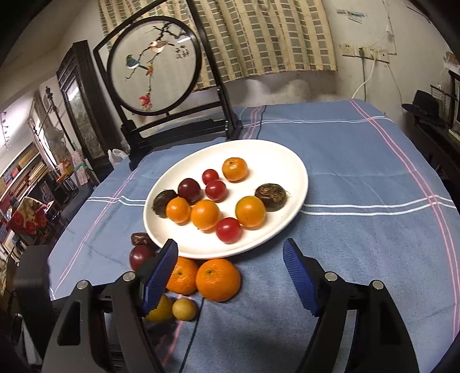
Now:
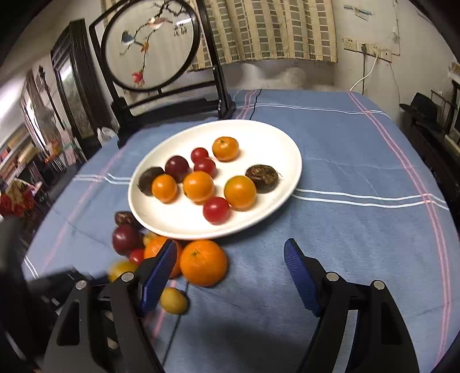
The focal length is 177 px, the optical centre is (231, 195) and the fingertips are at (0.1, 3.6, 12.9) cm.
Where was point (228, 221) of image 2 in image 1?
[240, 240]
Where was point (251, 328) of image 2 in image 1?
[263, 338]
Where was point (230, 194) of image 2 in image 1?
[240, 214]
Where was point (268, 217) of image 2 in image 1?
[278, 234]
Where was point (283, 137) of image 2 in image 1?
[289, 154]
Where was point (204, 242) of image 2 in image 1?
[218, 261]
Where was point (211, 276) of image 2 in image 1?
[225, 292]
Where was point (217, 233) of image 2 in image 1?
[230, 252]
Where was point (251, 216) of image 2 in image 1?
[262, 234]
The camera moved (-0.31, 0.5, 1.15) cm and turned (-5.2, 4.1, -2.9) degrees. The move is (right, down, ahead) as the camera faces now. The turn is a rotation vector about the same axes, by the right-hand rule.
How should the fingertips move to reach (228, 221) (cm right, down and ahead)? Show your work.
Match in image 1: (240, 240)
Lens distortion: small
Without the rotation = (240, 240) rotated by (5.2, -4.1, 2.9) degrees = (225, 223)
Disparity in x = 225 - 228 = -3 px, too small to triangulate
Depth ≈ 19.9 cm
Right of the camera = (x - centre x) × depth / focal length = (228 - 231) × 19.9 / 177 = -0.3 cm
Down from the camera = (y - centre y) × depth / focal length = (221 - 195) × 19.9 / 177 = 2.9 cm
From the fingertips = (right, down, depth) - fingertips = (-0.3, 2.9, 19.9) - (0.1, 3.6, 12.9) = (-0.4, -0.7, 7.0) cm
Is that point where the fingertips would close? no
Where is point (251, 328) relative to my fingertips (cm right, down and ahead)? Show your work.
Match in image 1: (263, 338)
Lens distortion: too large to triangulate
Depth ≈ 12.3 cm
Right of the camera ≈ 1.8 cm
Down from the camera ≈ 11.8 cm
From the fingertips = (right, down, depth) - fingertips = (1.8, 11.8, 12.3) - (0.1, 3.6, 12.9) = (1.7, 8.2, -0.6) cm
Is that point where the fingertips would close? no
